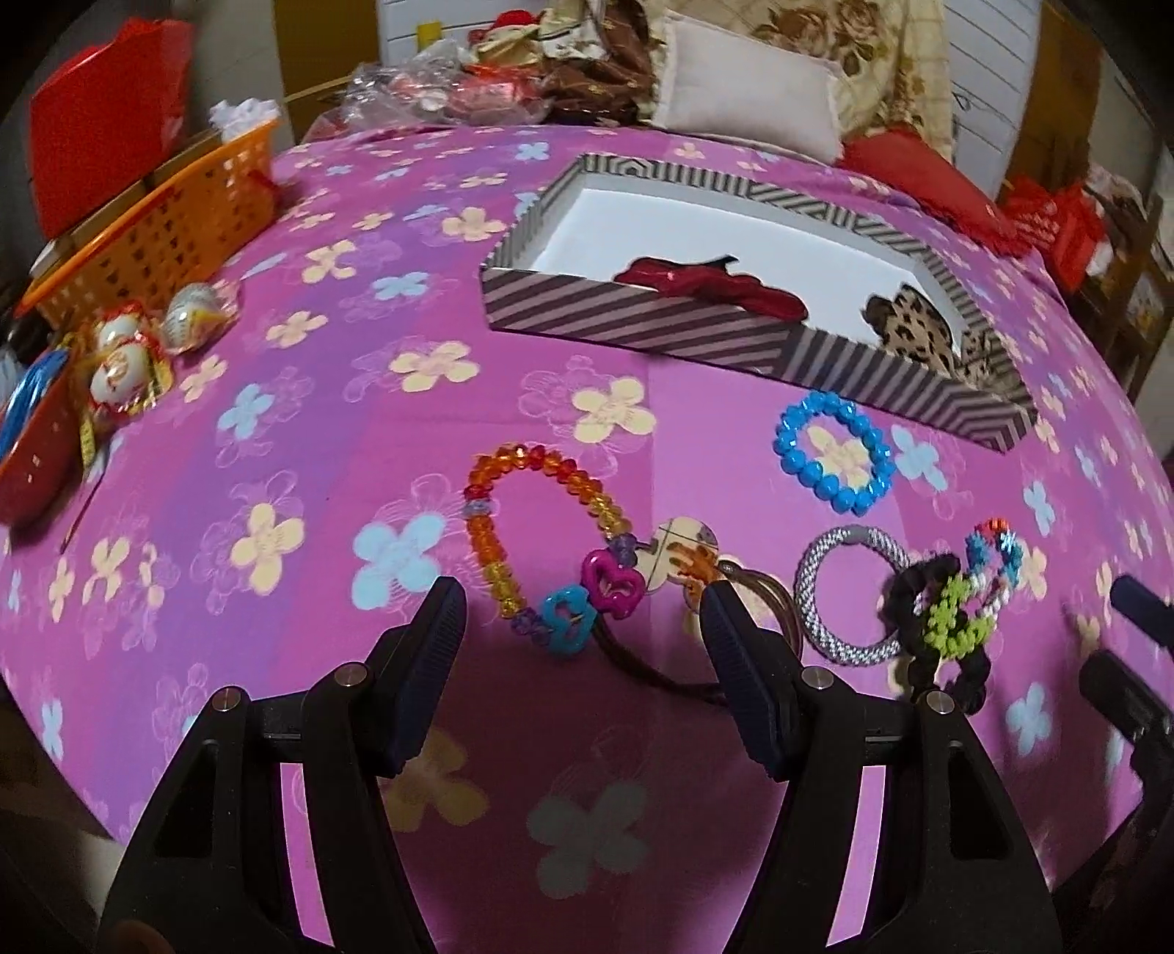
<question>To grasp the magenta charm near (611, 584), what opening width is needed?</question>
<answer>That'd be about 0.9 inches.</answer>
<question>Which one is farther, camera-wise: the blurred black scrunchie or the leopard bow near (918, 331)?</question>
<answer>I'd go with the leopard bow.</answer>
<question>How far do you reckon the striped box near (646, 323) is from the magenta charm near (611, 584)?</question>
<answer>Around 4.8 inches, point to point.</answer>
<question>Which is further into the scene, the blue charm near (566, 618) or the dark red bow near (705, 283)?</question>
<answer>The dark red bow is further.</answer>
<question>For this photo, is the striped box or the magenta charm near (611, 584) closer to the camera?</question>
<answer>Looks like the magenta charm.</answer>
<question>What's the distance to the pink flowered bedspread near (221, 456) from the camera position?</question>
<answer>It's 6.9 inches away.</answer>
